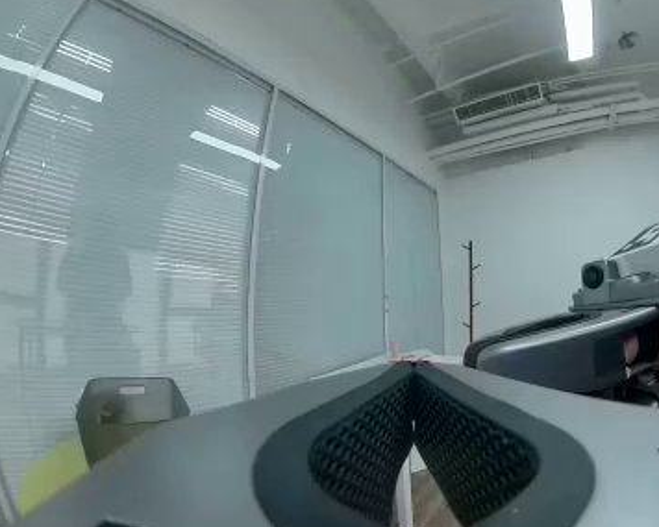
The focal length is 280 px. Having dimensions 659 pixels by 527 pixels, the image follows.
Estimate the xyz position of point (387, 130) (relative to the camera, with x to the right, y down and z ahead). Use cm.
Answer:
(45.1, -112.0, 214.5)

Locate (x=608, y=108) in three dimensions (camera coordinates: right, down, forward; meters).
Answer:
(2.213, -1.257, 1.317)

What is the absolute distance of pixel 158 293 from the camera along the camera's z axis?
1.13 m

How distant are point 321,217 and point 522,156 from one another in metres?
2.23

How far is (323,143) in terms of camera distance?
5.557ft

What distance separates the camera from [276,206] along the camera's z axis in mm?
1485

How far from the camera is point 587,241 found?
1810mm

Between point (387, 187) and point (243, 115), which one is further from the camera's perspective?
point (387, 187)

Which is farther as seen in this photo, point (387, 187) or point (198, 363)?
point (387, 187)

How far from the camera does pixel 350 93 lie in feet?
6.08

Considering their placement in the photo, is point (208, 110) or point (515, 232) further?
point (515, 232)

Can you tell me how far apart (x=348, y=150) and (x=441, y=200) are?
1408mm

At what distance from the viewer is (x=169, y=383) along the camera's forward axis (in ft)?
2.52

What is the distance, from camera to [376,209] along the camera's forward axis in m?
2.03

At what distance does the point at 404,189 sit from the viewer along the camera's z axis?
228.4cm

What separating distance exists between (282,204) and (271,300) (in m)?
0.50

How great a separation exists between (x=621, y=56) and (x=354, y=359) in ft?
10.82

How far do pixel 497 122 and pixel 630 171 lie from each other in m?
1.43

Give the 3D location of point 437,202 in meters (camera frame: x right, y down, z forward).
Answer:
(1.109, -0.631, 2.698)

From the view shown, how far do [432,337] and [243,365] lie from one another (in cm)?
175.7

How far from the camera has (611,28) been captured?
3.101 ft
